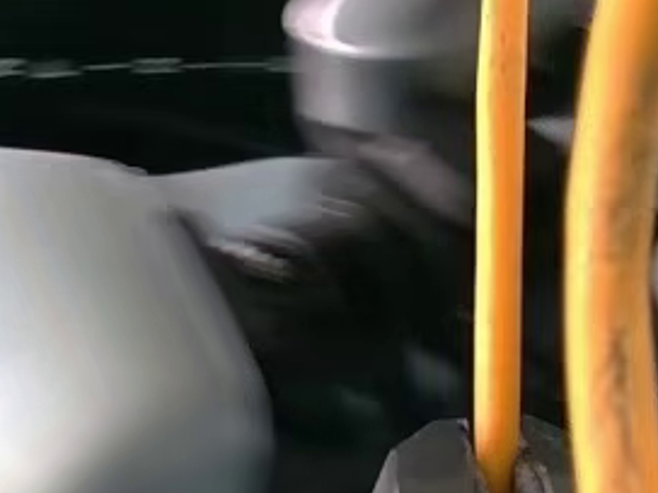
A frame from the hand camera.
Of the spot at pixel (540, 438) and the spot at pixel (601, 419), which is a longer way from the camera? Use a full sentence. Out of the spot at pixel (540, 438) and the spot at pixel (601, 419), the one further from the camera is the spot at pixel (540, 438).
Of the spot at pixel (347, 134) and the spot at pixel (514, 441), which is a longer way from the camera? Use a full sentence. Out of the spot at pixel (347, 134) and the spot at pixel (514, 441), the one further from the camera is the spot at pixel (347, 134).
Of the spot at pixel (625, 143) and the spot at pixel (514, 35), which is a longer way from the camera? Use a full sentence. Out of the spot at pixel (625, 143) and the spot at pixel (514, 35), the one further from the camera is the spot at pixel (514, 35).
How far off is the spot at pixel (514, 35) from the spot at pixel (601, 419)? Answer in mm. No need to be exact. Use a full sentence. The estimated distance from the spot at pixel (514, 35) to the spot at pixel (601, 419) is 39 mm.
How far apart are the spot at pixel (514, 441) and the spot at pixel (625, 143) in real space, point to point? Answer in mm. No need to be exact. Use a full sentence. The distance of the spot at pixel (514, 441) from the spot at pixel (625, 143) is about 31 mm.
